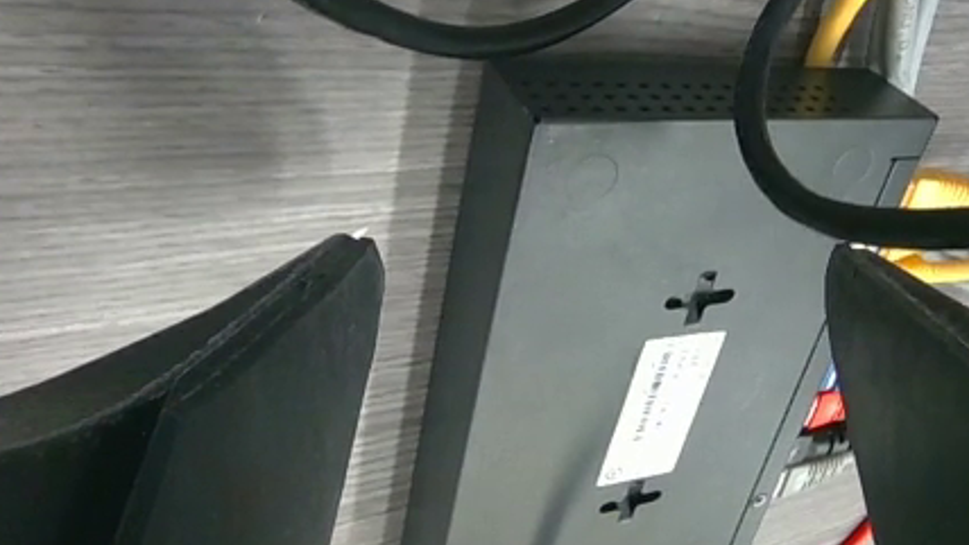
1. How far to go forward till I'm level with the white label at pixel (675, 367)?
The white label at pixel (675, 367): 0.009 meters.
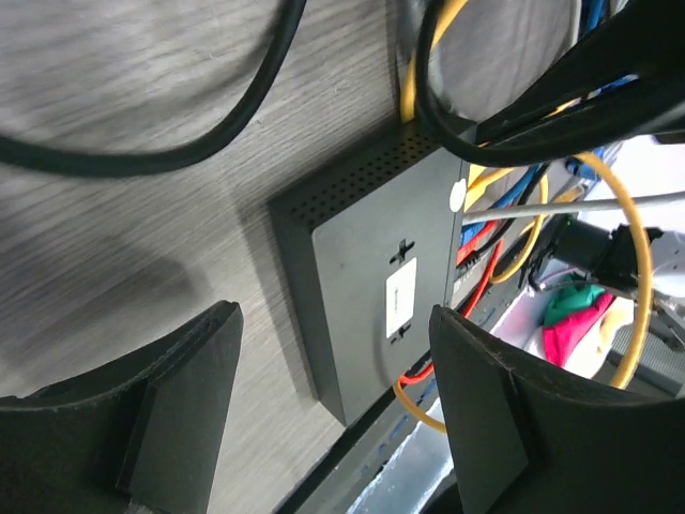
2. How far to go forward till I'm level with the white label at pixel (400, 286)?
The white label at pixel (400, 286): 0.042 meters.
